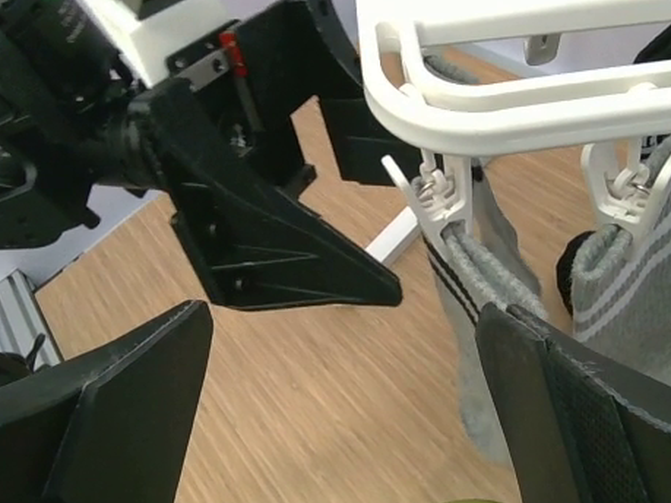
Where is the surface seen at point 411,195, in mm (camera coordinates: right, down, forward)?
(26, -19, 193)

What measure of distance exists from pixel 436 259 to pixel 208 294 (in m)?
0.10

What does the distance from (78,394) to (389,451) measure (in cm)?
49.5

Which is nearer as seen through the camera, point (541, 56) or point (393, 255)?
point (541, 56)

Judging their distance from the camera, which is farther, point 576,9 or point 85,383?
point 576,9

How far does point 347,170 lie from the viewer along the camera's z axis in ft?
1.03

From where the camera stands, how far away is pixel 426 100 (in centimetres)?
15.7

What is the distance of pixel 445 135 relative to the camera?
14.6 cm

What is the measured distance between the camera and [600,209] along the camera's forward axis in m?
0.18

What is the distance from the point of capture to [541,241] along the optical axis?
0.61 metres

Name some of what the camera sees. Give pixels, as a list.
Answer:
- grey sock [469, 319]

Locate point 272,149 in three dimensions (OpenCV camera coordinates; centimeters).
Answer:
(-3.1, -5.1, 28.7)

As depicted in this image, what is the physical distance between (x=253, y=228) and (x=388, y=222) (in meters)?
0.48

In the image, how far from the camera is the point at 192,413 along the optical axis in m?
0.14

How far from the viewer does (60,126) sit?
27.8 cm

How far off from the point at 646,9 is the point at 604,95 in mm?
44

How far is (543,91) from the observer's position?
0.483 ft

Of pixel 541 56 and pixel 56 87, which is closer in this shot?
pixel 541 56
